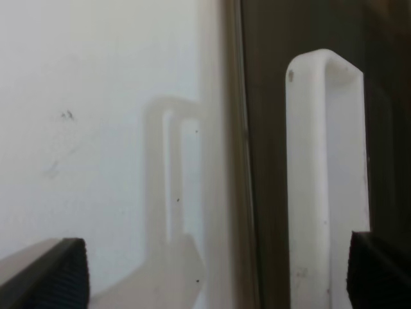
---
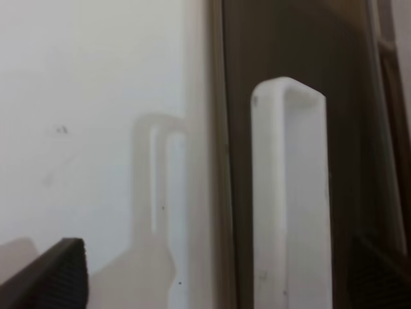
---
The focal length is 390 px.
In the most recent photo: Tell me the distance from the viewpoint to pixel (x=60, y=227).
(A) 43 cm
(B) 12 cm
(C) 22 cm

B

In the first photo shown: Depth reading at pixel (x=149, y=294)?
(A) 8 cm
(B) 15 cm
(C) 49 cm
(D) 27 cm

A

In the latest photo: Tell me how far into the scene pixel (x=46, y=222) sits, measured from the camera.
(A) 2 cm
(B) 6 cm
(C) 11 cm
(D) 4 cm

C

